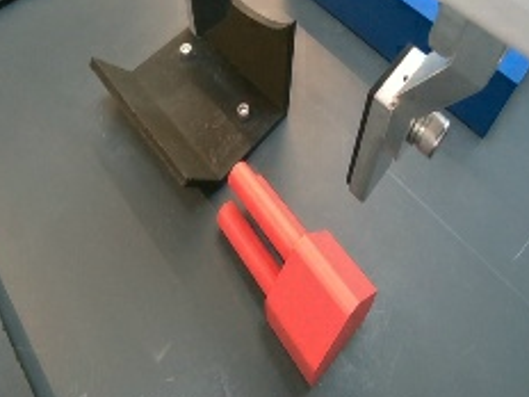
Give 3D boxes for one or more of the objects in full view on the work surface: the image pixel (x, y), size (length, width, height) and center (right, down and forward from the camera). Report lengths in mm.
red plastic plug: [318, 300]; [101, 51, 53]; [12, 20, 223] mm

